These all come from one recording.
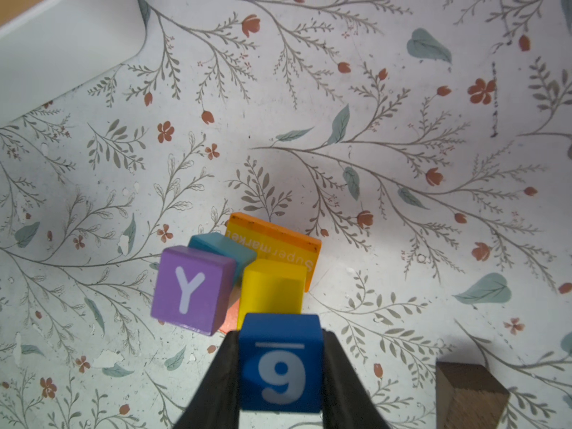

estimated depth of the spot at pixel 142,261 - 20 cm
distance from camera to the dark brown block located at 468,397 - 15 cm
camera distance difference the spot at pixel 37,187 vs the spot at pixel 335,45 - 5 cm
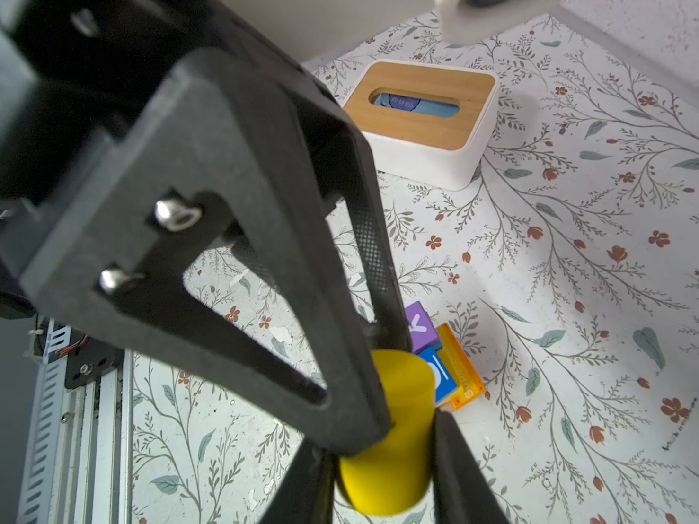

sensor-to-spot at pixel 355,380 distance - 7 cm
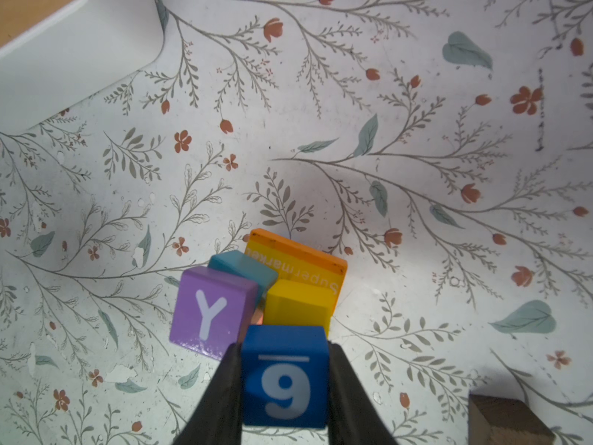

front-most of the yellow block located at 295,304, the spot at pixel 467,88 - The yellow block located at 295,304
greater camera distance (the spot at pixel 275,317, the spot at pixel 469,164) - The spot at pixel 469,164
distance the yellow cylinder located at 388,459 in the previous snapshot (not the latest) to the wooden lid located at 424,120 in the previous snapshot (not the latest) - 34 cm
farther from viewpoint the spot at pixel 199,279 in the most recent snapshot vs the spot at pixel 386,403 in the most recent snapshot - The spot at pixel 386,403 in the most recent snapshot
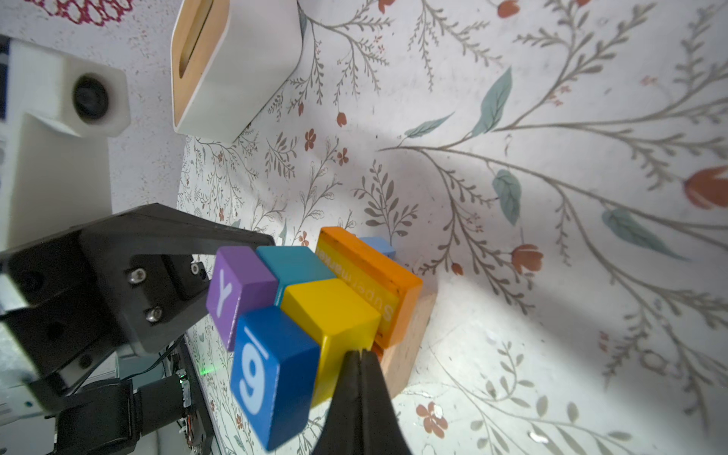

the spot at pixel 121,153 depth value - 49 cm
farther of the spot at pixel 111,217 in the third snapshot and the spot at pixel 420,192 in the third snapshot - The spot at pixel 111,217 in the third snapshot
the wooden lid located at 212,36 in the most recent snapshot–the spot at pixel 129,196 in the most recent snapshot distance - 48 cm
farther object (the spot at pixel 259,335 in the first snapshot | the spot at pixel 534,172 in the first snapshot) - The spot at pixel 534,172 in the first snapshot
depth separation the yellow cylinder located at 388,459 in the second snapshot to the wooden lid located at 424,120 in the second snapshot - 26 cm
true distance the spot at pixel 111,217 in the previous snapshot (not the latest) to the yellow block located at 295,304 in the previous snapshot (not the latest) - 19 cm
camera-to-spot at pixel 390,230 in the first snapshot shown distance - 17 cm
